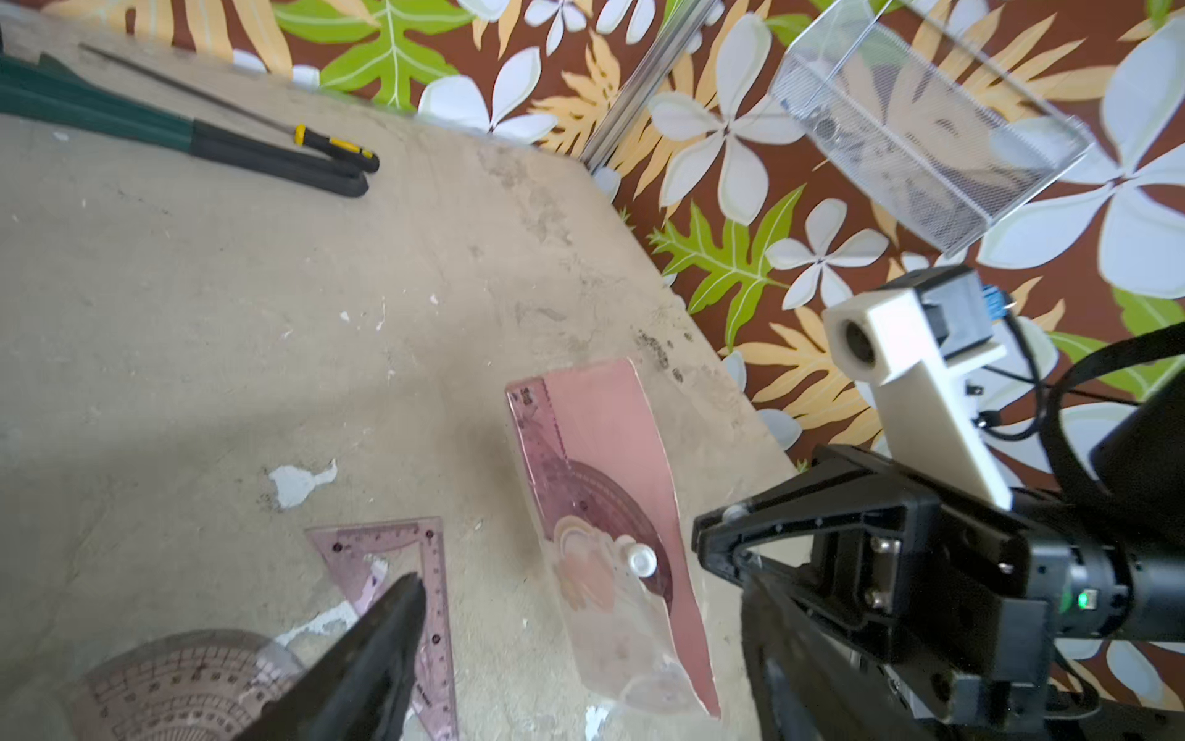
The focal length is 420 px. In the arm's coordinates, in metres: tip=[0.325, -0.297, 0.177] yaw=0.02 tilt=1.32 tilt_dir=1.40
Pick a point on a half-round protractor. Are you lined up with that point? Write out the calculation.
Half-round protractor: pixel (174, 679)
Going straight down, the gripper lands at: (377, 703)
Offset right in the image ~ -0.076 m
Offset up in the image ~ 0.001 m
Image right, in the arm's axes = (cos(yaw), sin(yaw)) = (cos(0.02), sin(0.02)) = (1.000, 0.020)
Image up, in the arm's axes = (-sin(yaw), cos(yaw)) = (-0.020, 1.000)
Move = offset right * image right + offset up * image up = -0.076 * (1.000, 0.020) + 0.001 * (-0.020, 1.000) = (-0.076, -0.001) m
Target = tip + move = (0.325, -0.297) + (-0.076, -0.001) = (0.249, -0.298) m
Length of the move = sqrt((-0.076)**2 + (-0.001)**2) = 0.076 m
Lined up (within 0.02 m)? 0.076 >= 0.02, so no
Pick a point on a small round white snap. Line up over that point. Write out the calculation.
Small round white snap: pixel (640, 560)
Going straight down, the gripper lands at: (377, 703)
Offset right in the image ~ 0.057 m
Offset up in the image ~ 0.035 m
Image right, in the arm's axes = (cos(yaw), sin(yaw)) = (cos(0.02), sin(0.02)) = (1.000, 0.020)
Image up, in the arm's axes = (-sin(yaw), cos(yaw)) = (-0.020, 1.000)
Move = offset right * image right + offset up * image up = 0.057 * (1.000, 0.020) + 0.035 * (-0.020, 1.000) = (0.056, 0.036) m
Target = tip + move = (0.325, -0.297) + (0.056, 0.036) = (0.381, -0.261) m
Length of the move = sqrt(0.056**2 + 0.036**2) = 0.067 m
Already lined up (within 0.02 m)? 0.067 >= 0.02, so no
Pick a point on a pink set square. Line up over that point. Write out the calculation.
Pink set square: pixel (411, 552)
Going straight down, the gripper lands at: (377, 703)
Offset right in the image ~ -0.004 m
Offset up in the image ~ 0.063 m
Image right, in the arm's axes = (cos(yaw), sin(yaw)) = (cos(0.02), sin(0.02)) = (1.000, 0.020)
Image up, in the arm's axes = (-sin(yaw), cos(yaw)) = (-0.020, 1.000)
Move = offset right * image right + offset up * image up = -0.004 * (1.000, 0.020) + 0.063 * (-0.020, 1.000) = (-0.005, 0.063) m
Target = tip + move = (0.325, -0.297) + (-0.005, 0.063) = (0.320, -0.234) m
Length of the move = sqrt((-0.005)**2 + 0.063**2) = 0.063 m
Already lined up (within 0.02 m)? 0.063 >= 0.02, so no
